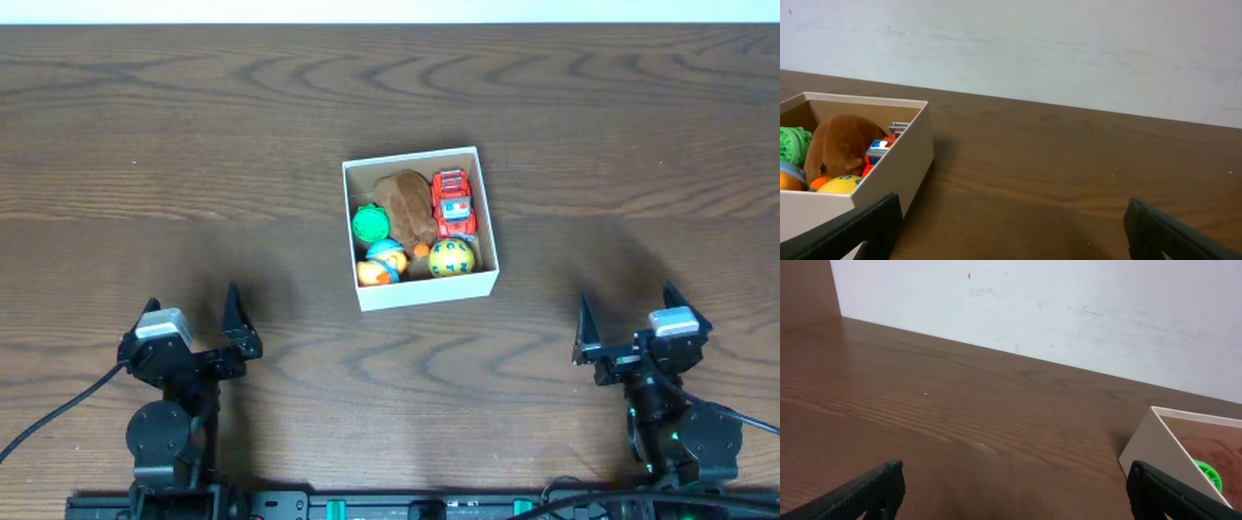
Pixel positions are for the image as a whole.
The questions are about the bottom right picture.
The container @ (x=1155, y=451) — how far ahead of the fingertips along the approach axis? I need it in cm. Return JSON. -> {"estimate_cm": 14.5}
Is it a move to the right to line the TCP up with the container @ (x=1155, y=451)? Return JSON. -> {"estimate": true}
